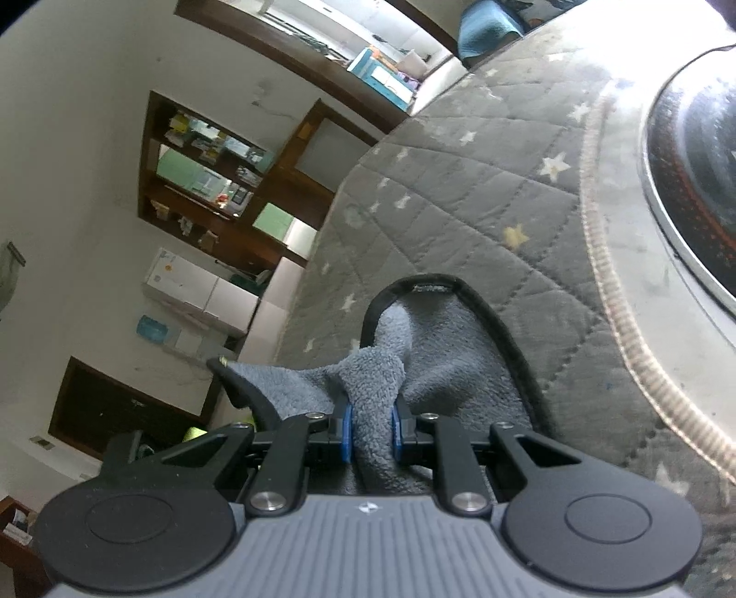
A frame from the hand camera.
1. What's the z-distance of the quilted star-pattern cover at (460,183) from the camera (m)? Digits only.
0.29
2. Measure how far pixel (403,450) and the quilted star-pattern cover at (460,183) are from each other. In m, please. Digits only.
0.26
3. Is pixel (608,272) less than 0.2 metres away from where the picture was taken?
Yes
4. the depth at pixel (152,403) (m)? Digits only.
3.57
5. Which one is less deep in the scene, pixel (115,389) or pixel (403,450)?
pixel (403,450)
